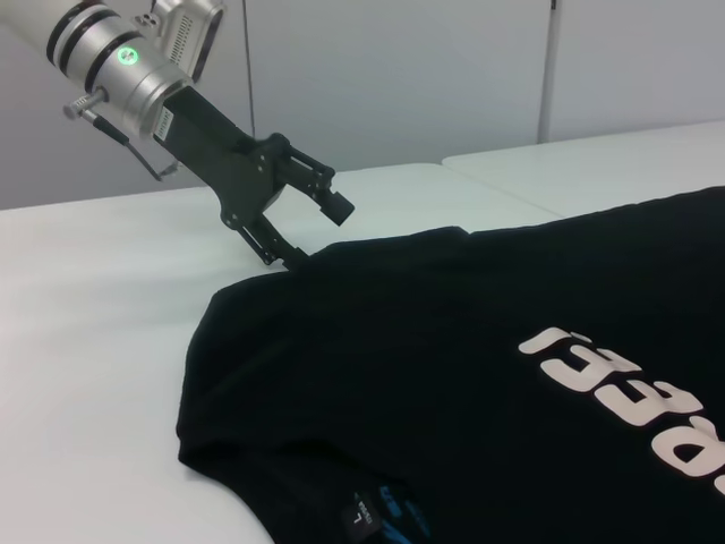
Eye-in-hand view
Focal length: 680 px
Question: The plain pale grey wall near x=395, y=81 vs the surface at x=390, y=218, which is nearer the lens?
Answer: The surface at x=390, y=218

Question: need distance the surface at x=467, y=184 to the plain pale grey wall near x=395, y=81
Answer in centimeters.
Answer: Approximately 22cm

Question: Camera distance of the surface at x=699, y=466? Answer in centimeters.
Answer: Approximately 32cm

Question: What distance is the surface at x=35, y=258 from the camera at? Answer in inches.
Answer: Approximately 22in

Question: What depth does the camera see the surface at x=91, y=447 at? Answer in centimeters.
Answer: Approximately 34cm

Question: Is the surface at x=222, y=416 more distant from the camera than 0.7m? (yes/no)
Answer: No

